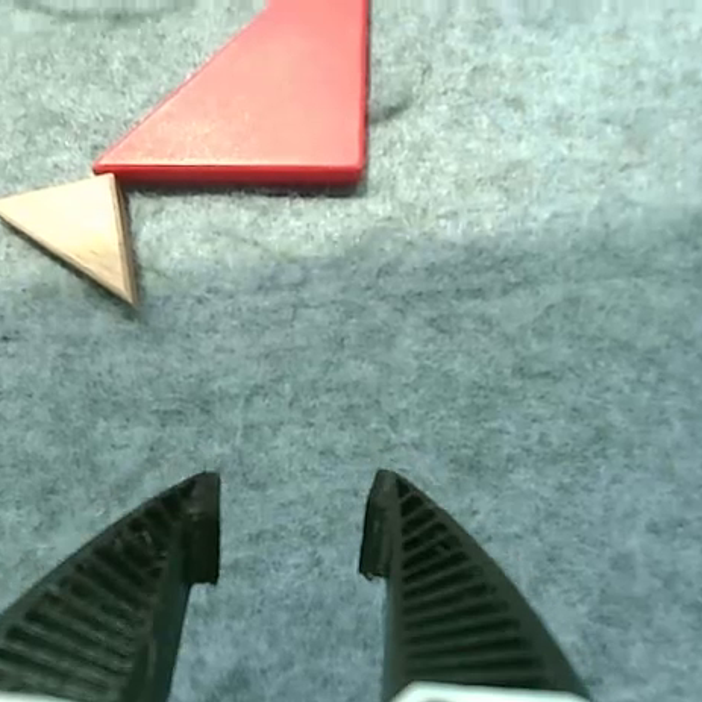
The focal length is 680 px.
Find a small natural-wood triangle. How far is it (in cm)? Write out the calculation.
Location: (85, 228)
Edges: (58, 256), (111, 175)
Apparent size = √((111 - 58)² + (256 - 175)²) = 97 px
Physical size ≈ 2.4 cm
Distance from the camera = focal length × physical size / apparent size = 680 × 2.4 / 97 = 16.8 cm
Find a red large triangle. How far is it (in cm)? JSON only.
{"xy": [266, 106], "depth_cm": 17.2}
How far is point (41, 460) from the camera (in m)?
0.171
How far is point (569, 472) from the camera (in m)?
0.162
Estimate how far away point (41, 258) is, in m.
0.179
